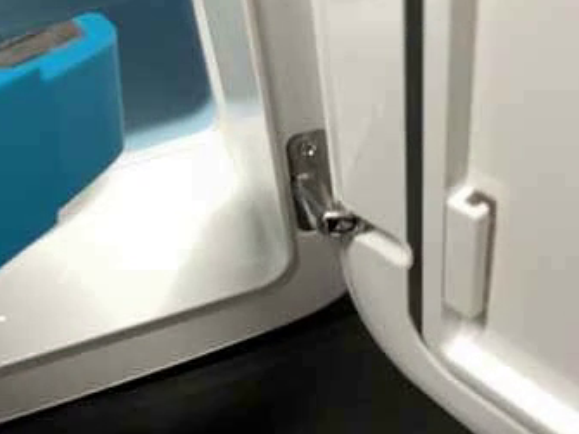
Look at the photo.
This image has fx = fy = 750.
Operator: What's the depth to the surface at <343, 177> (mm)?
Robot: 195 mm
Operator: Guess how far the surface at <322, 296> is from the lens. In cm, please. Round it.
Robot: 25 cm
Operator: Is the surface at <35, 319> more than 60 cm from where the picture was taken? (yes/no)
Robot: No
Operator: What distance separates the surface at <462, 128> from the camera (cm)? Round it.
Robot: 16 cm
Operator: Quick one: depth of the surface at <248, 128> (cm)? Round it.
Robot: 23 cm
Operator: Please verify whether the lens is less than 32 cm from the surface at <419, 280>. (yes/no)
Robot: Yes
